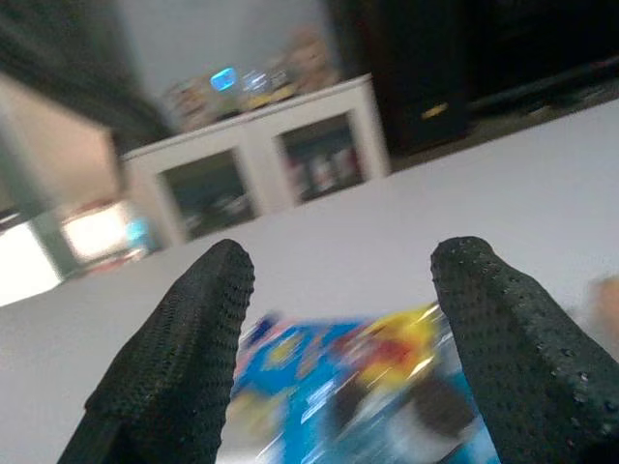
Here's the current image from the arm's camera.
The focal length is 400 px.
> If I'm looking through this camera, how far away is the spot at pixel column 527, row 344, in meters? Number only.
0.06
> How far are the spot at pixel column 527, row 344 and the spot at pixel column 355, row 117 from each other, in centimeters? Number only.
106
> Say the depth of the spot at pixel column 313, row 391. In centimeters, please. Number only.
23
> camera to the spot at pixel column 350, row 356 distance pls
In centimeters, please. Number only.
25
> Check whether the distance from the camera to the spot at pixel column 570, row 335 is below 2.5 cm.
no
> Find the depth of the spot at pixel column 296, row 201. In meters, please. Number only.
1.13
